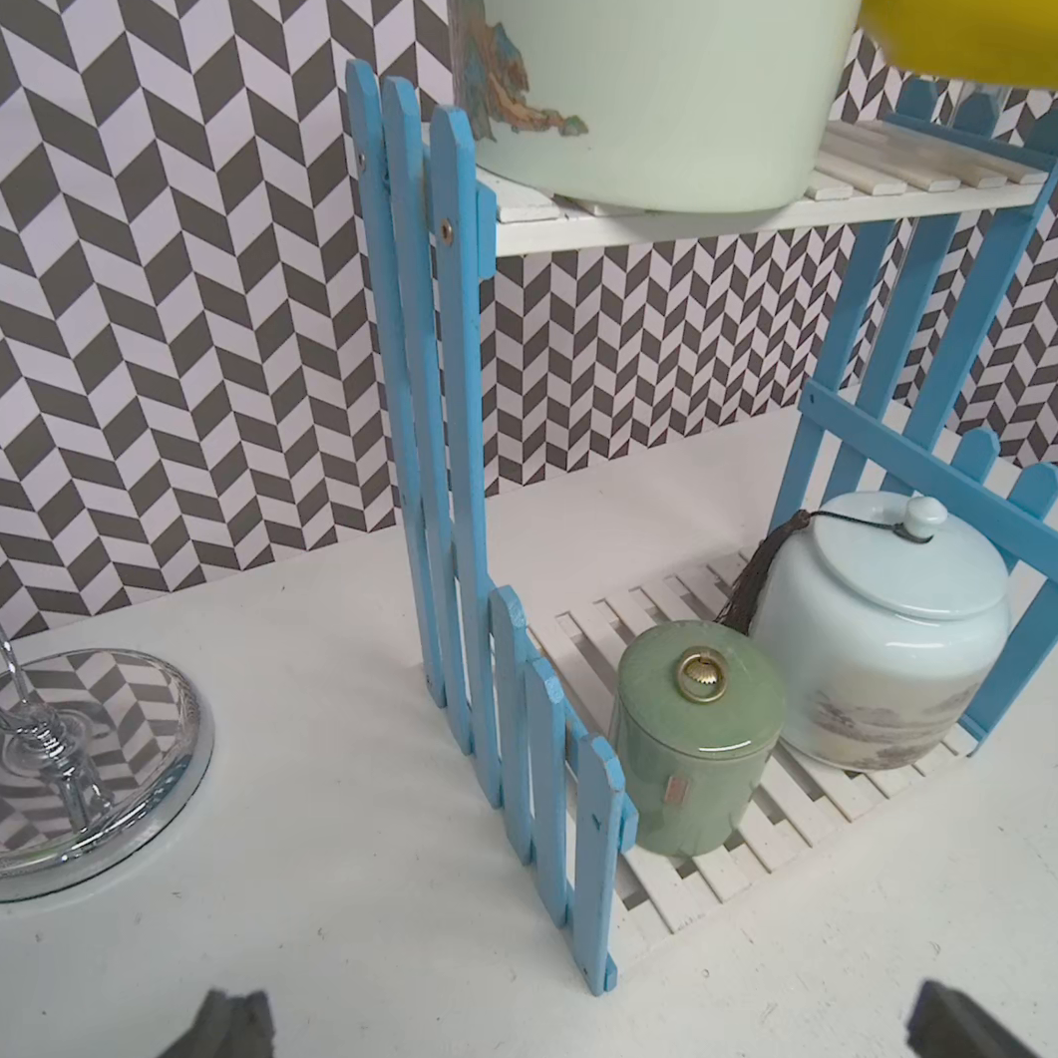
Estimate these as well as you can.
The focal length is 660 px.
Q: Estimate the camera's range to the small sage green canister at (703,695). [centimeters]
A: About 31.5 cm.
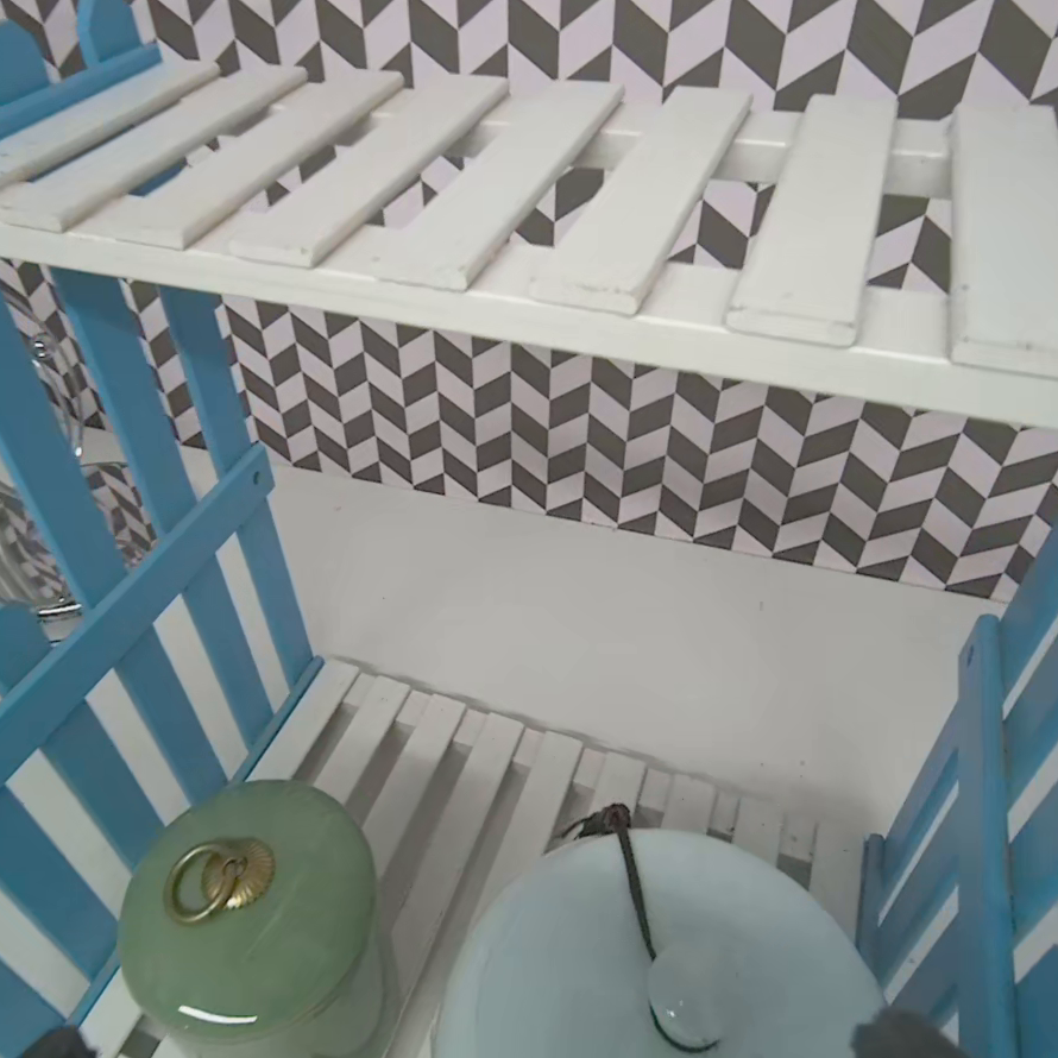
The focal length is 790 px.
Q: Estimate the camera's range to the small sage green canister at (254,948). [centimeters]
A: About 24.1 cm.
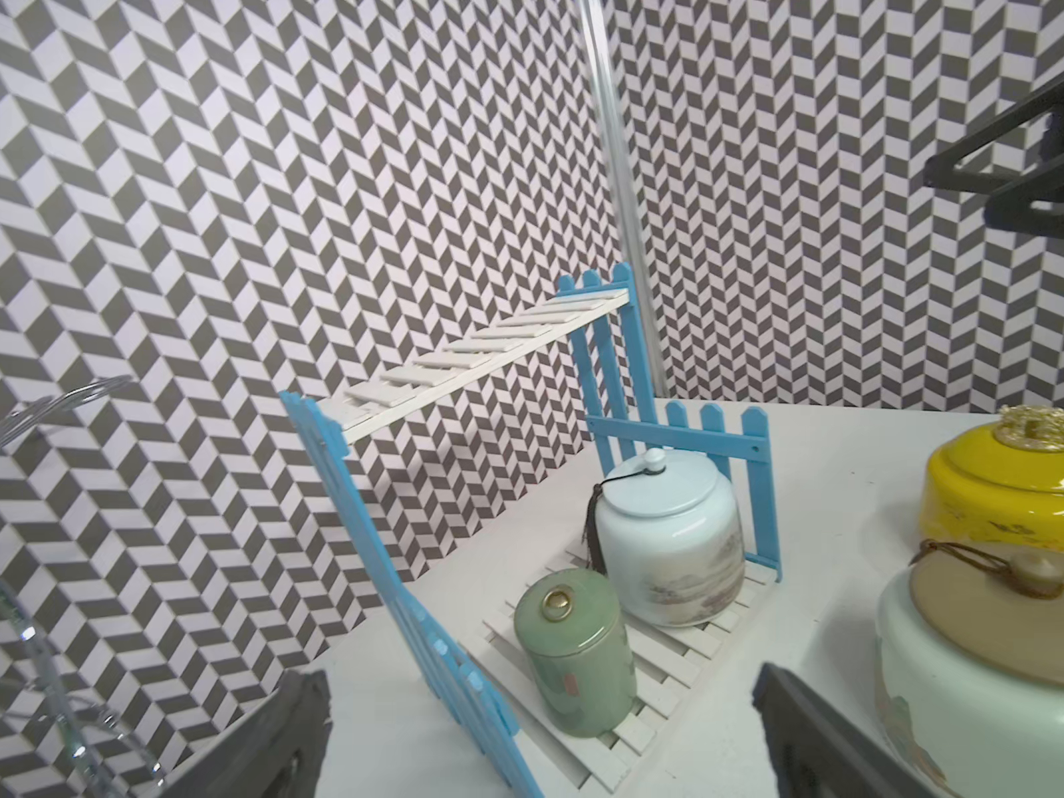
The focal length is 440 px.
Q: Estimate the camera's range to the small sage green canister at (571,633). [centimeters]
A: About 32.0 cm.
